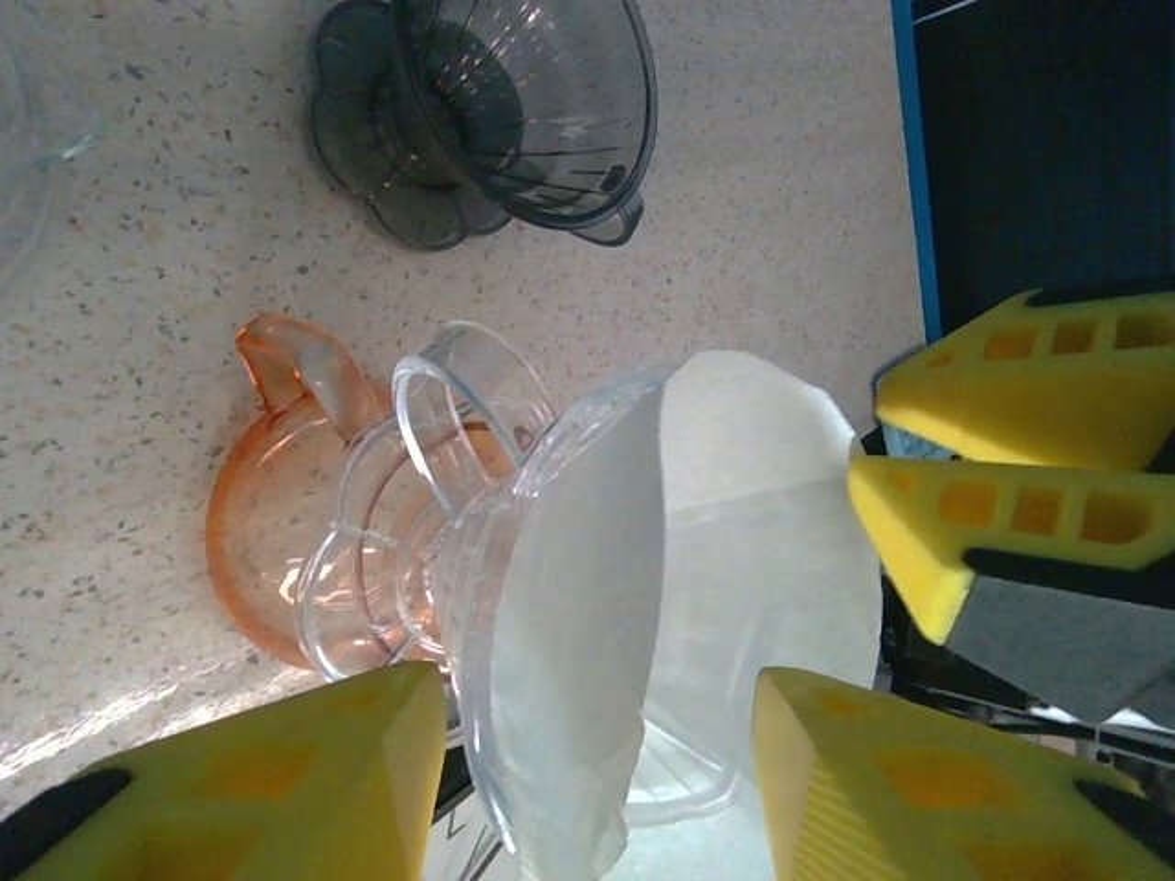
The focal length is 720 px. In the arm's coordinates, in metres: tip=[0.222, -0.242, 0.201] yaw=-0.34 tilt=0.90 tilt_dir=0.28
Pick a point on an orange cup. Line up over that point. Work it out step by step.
Orange cup: at (259, 533)
Going straight down, the gripper lands at: (460, 651)
Gap right in the picture ≈ 0.025 m (measured parallel to the ground, though from here the point appears left of the landing spot)
Gap up in the picture ≈ 0.002 m
Picture right, in the arm's axes = (cos(yaw), sin(yaw)) = (cos(-0.34), sin(-0.34)) = (0.943, -0.333)
Picture up, in the arm's axes = (-sin(yaw), cos(yaw)) = (0.333, 0.943)
Move = gap right * picture right + gap up * picture up = 0.025 * (0.943, -0.333) + 0.002 * (0.333, 0.943) = (0.024, -0.006) m
Goal = tip + move = (0.222, -0.242) + (0.024, -0.006) = (0.246, -0.248) m
Distance to move = sqrt(0.024^2 + (-0.006)^2) = 0.025 m
Lined up to begin with (within 0.02 m)? 0.025 >= 0.02, so no
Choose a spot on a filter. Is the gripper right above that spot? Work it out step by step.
Filter: at (753, 533)
Going straight down, the gripper lands at: (460, 651)
Gap right in the picture ≈ 0.078 m
Gap up in the picture ≈ 0.013 m
Picture right, in the arm's axes = (cos(yaw), sin(yaw)) = (cos(-0.34), sin(-0.34)) = (0.943, -0.333)
Picture up, in the arm's axes = (-sin(yaw), cos(yaw)) = (0.333, 0.943)
Move = gap right * picture right + gap up * picture up = 0.078 * (0.943, -0.333) + 0.013 * (0.333, 0.943) = (0.078, -0.014) m
Goal = tip + move = (0.222, -0.242) + (0.078, -0.014) = (0.300, -0.256) m
Distance to move = sqrt(0.078^2 + (-0.014)^2) = 0.079 m
Lined up (within 0.02 m)? 0.079 >= 0.02, so no
